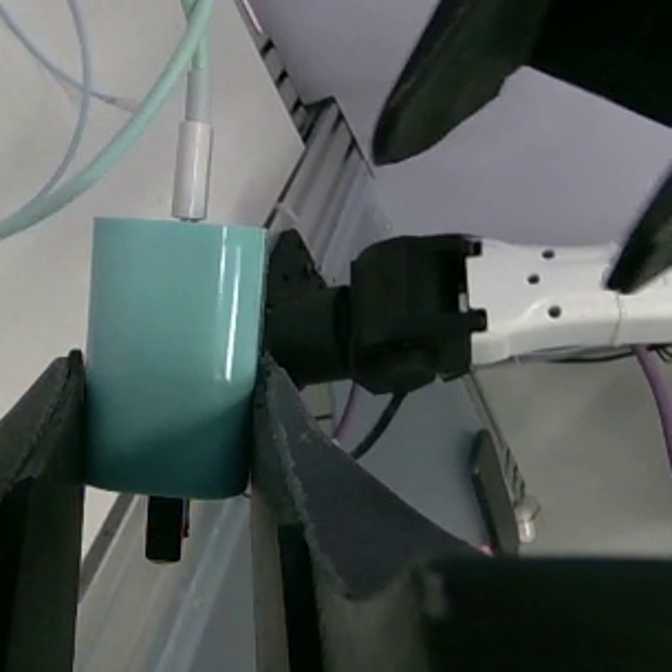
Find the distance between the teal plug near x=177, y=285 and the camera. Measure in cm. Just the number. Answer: 12.9
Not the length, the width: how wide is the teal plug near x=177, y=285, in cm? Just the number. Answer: 2.6
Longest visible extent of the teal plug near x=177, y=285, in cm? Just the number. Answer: 4.1
